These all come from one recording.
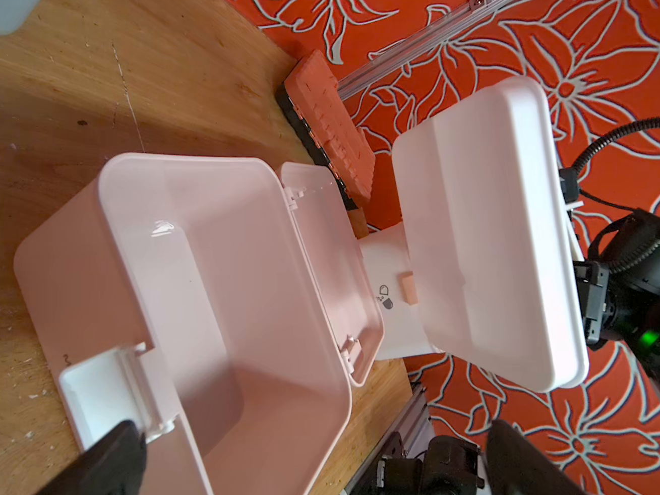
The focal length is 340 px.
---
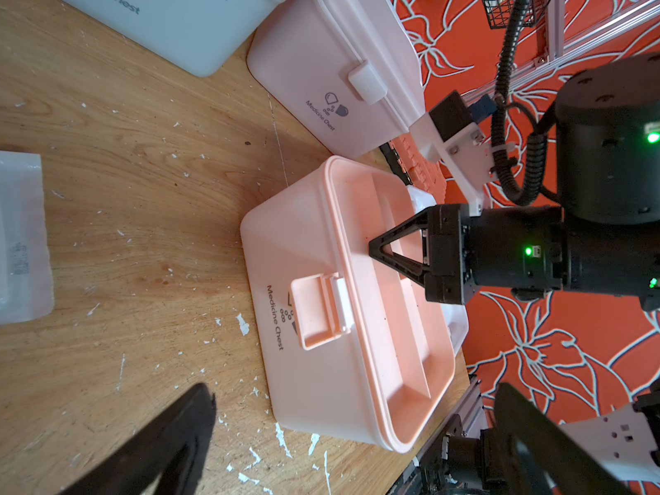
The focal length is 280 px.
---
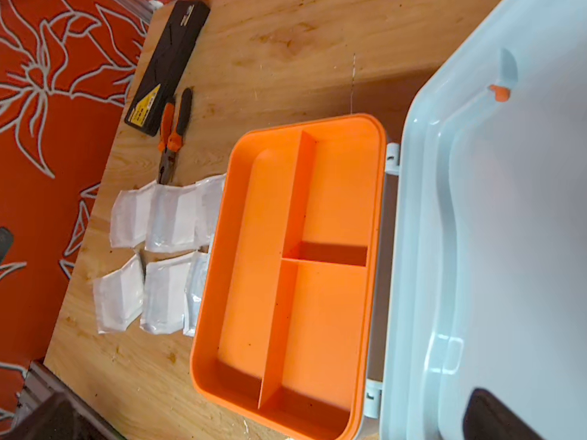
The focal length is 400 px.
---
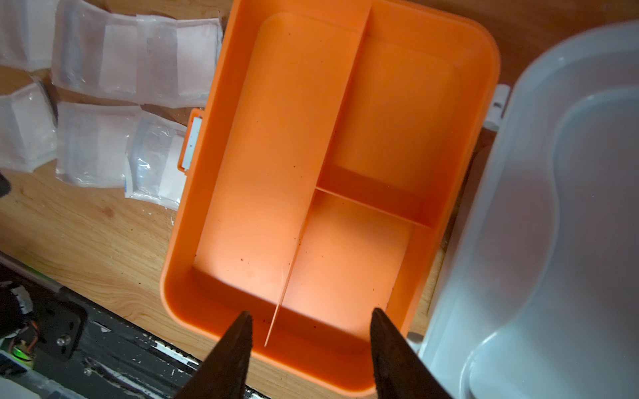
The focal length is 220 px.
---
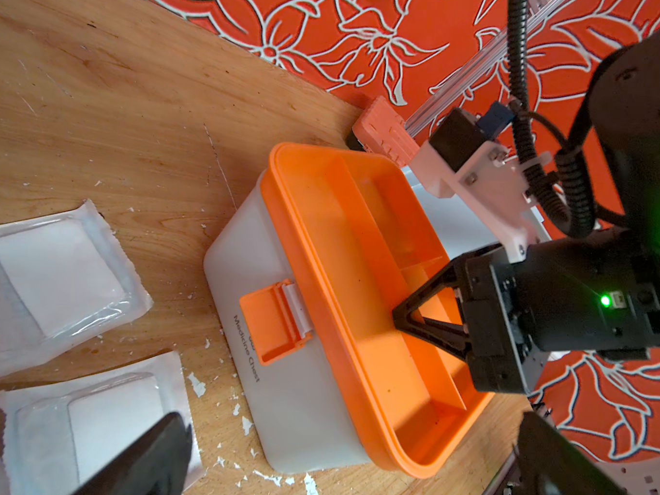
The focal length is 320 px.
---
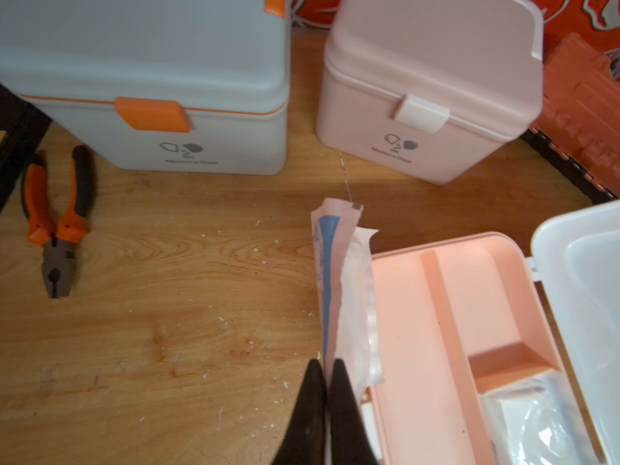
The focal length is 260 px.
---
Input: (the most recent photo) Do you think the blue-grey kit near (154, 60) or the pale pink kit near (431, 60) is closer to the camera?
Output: the blue-grey kit
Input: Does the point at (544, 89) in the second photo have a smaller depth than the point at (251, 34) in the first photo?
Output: no
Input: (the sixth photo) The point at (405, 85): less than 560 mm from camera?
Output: yes
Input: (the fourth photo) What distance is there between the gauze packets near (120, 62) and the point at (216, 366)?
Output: 358 mm
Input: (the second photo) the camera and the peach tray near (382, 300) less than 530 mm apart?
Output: yes
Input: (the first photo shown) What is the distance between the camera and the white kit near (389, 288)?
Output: 590 mm
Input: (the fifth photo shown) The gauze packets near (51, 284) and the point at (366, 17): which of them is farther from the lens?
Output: the point at (366, 17)
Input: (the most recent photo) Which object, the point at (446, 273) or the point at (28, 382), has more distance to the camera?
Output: the point at (28, 382)
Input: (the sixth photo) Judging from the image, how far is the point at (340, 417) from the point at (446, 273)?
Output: 197 mm
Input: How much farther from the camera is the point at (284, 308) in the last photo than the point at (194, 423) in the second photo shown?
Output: 223 mm
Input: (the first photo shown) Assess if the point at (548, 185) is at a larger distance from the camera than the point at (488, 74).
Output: no
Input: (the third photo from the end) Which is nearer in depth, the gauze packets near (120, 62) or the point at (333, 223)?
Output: the point at (333, 223)
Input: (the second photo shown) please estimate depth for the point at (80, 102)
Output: 222 mm
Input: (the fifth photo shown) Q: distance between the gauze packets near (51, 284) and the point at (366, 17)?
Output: 619 mm
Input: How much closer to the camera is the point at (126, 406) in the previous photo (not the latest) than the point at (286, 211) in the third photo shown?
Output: 121 mm
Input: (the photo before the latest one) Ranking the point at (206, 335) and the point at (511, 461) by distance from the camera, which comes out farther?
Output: the point at (511, 461)
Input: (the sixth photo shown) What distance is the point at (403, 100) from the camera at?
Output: 237 mm
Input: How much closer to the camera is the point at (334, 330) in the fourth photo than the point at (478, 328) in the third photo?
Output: 51 mm
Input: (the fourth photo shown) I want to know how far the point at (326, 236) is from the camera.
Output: 159 mm
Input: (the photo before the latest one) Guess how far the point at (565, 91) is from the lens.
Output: 648 mm
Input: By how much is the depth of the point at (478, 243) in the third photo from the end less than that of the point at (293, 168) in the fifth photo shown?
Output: 144 mm
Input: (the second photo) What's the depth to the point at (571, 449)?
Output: 62 mm
